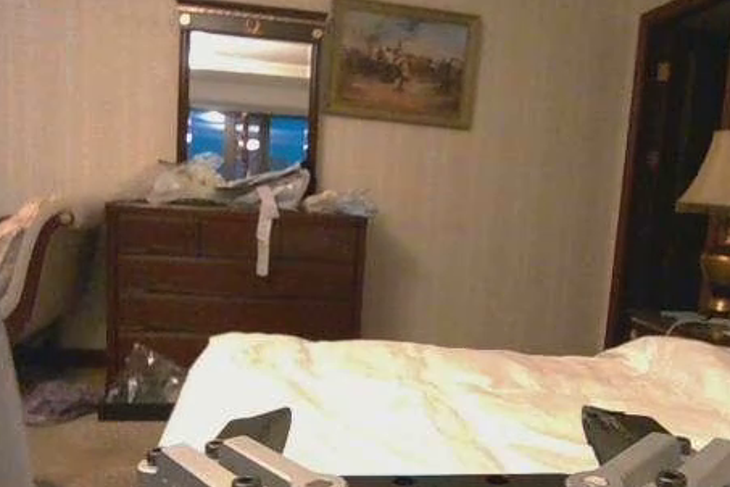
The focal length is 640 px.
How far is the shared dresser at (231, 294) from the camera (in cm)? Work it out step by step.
Actual size ≈ 116.7 cm
Opposite edges: (107, 294), (361, 294)
Size in pixels = 361 - 107 = 254 px
Depth = focal length × actual size / size in pixels = 640 × 116.7 / 254 = 294.0 cm
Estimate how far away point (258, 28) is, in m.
3.247
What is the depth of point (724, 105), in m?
2.944
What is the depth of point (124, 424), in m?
2.598
